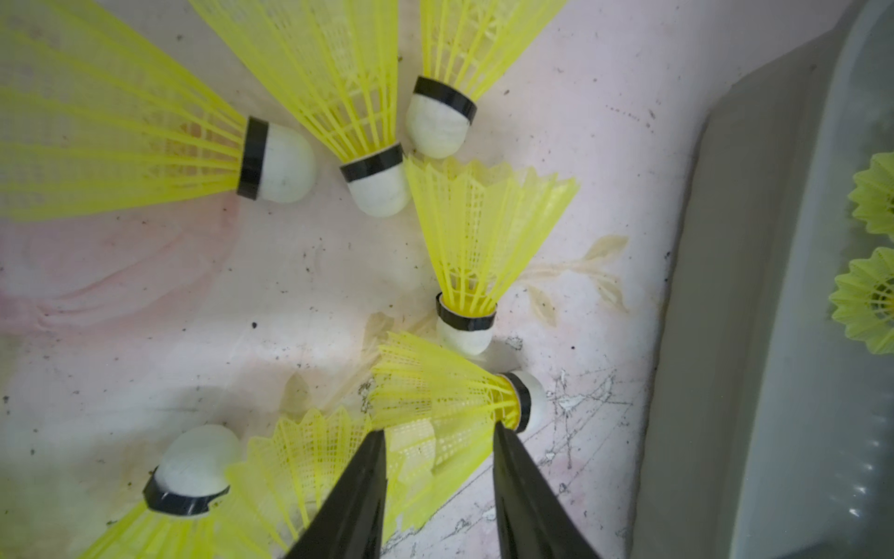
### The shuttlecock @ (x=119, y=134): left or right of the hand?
For the shuttlecock @ (x=119, y=134), it's left.

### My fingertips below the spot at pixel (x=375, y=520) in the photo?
No.

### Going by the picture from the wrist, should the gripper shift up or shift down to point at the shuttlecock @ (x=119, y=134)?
Up, in its own frame.

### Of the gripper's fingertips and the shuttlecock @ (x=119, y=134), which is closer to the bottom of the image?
The gripper's fingertips are closer to the bottom edge than the shuttlecock @ (x=119, y=134).

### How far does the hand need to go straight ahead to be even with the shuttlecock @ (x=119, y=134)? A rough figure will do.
3 centimetres or so.

